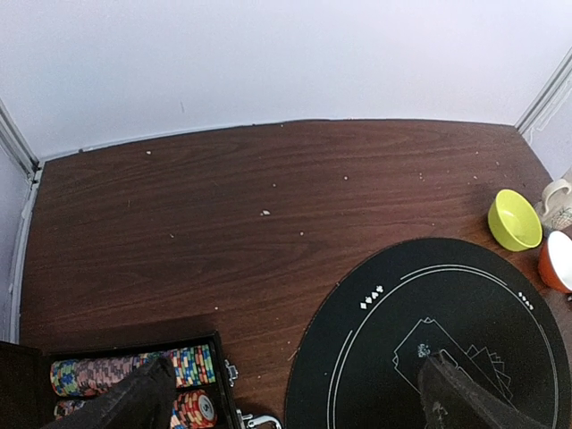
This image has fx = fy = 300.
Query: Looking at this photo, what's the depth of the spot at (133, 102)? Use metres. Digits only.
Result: 0.395
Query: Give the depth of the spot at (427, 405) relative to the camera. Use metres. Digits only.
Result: 0.084
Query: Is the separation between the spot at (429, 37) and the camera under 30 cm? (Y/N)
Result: N
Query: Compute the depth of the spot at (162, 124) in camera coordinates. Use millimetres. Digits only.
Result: 447
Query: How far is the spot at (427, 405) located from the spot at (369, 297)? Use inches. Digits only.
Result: 10.9
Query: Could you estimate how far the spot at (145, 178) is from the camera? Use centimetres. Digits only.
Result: 39.8
